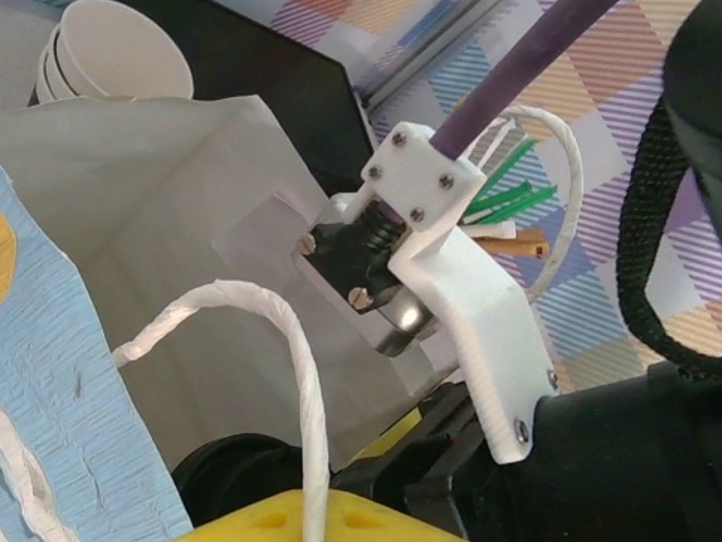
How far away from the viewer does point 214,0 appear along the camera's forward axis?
608 mm

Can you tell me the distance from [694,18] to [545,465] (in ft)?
0.288

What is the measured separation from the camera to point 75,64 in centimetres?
32.6

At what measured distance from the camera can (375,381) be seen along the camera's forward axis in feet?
0.787

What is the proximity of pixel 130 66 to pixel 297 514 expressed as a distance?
1.171ft

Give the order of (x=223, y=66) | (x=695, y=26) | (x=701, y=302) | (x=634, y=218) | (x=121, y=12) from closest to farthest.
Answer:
(x=695, y=26) < (x=634, y=218) < (x=121, y=12) < (x=223, y=66) < (x=701, y=302)

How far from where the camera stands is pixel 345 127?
0.663m

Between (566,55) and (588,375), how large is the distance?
0.402 metres

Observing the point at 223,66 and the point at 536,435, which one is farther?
the point at 223,66

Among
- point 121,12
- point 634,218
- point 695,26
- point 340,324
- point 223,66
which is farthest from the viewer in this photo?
point 223,66

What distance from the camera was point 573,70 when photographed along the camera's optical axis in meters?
0.763

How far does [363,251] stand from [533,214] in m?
0.700

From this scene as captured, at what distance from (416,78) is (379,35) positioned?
100mm

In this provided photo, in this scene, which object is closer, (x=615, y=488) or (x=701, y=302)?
(x=615, y=488)

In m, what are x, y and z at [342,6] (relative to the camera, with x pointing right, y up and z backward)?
(-0.024, 0.323, -0.735)

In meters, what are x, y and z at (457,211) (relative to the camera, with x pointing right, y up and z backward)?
(0.020, 0.013, -0.129)

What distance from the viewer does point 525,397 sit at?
142mm

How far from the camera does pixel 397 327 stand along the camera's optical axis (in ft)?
0.478

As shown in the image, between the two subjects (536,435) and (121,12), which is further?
(121,12)

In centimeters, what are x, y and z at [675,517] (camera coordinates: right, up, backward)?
(5.9, -4.6, -11.2)

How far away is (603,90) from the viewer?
74.3 centimetres

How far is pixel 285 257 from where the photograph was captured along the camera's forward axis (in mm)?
247

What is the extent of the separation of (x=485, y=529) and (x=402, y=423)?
9.3 centimetres
